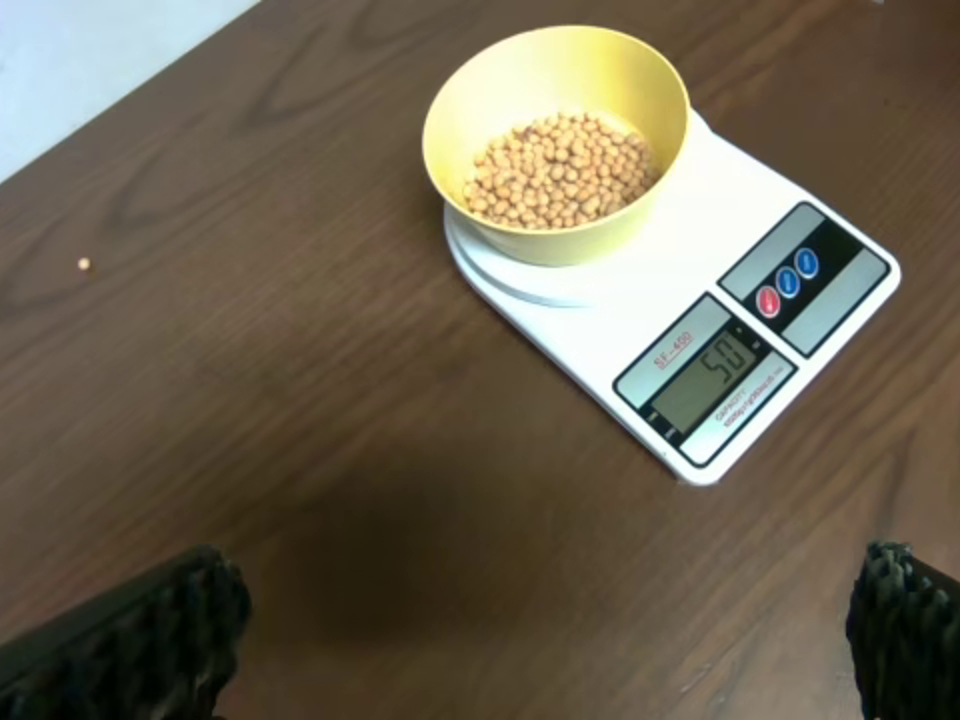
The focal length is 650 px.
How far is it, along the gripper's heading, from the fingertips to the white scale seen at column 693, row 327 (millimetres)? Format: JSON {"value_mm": 209}
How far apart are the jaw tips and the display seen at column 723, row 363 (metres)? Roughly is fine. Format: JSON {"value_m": 0.22}
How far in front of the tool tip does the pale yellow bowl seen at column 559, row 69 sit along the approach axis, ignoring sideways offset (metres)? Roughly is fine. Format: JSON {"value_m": 0.28}
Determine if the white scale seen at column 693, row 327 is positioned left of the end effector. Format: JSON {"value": false}
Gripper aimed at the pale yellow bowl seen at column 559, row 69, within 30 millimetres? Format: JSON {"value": false}
